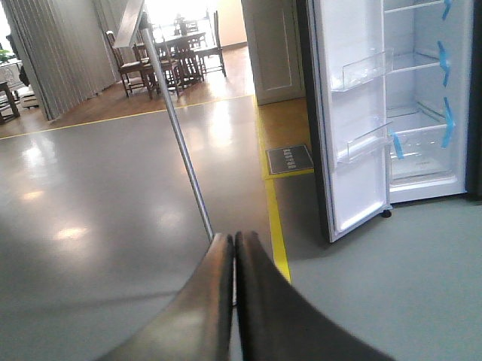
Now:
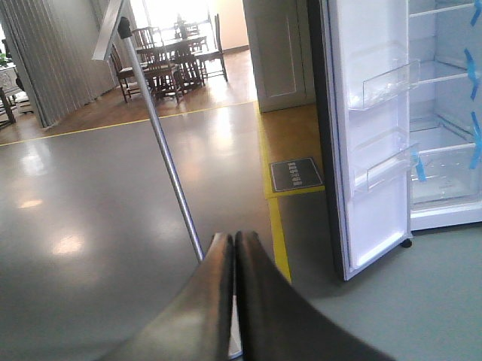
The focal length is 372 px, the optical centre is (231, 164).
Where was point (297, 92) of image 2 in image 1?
[292, 85]
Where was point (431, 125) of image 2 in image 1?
[411, 111]
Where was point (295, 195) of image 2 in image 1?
[289, 176]
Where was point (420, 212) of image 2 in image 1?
[398, 186]
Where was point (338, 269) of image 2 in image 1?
[325, 233]
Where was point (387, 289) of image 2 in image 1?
[367, 250]
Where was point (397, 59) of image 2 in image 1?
[374, 49]
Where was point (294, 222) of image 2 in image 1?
[288, 199]
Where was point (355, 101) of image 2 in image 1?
[336, 84]
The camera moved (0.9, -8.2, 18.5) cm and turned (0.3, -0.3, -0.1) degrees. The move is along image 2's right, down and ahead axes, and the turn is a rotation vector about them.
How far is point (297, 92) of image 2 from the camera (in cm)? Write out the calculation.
In image 1: (292, 85)
Lens distortion: small
Corrected for the turn = (292, 85) rotated by (-0.3, 0.3, 0.1) degrees = (294, 87)
Shift in y = 87 − 92 = -5 px, too small to triangulate
Depth by eye ≈ 371.1 cm
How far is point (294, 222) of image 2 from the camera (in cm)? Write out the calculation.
In image 1: (288, 199)
Lens distortion: small
Corrected for the turn = (288, 199) rotated by (-0.3, 0.3, 0.1) degrees = (290, 201)
Shift in y = 201 − 222 = -21 px
Pixels from centre = 201 − 164 = 37 px
Depth = (focal length × move down − pixels from centre × move ahead) ÷ shift = (372 × (-8.2) − 37 × 18.5) ÷ (-21) = (-3050.4 − 684.5) ÷ (-21) = -3734.9 ÷ (-21) = 177.9 cm
